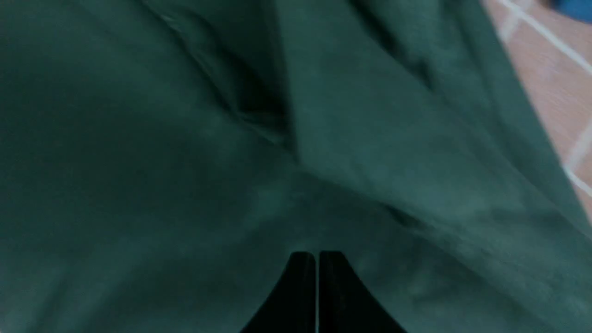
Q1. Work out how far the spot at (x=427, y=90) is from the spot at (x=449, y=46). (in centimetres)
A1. 2.1 centimetres

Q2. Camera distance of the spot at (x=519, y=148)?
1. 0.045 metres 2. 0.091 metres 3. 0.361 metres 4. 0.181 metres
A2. 4

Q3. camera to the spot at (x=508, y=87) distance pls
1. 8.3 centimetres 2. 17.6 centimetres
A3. 2

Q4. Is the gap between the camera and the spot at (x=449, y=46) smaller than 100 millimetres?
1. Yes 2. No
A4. 2

